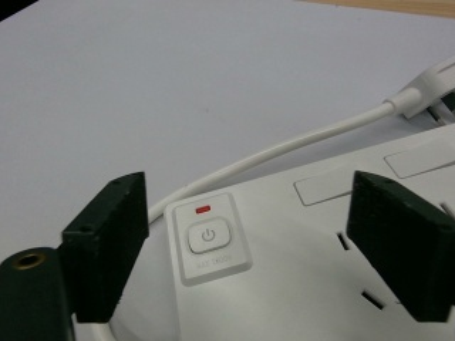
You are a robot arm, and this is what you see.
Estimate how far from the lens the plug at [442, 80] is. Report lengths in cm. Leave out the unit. 15.8
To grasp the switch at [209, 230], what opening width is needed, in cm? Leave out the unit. 1.2
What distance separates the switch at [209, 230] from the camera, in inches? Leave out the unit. 5.2
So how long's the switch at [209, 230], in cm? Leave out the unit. 1.8
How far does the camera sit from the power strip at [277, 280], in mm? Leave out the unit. 117
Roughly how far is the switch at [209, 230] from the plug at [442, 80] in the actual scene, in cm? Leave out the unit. 14.2
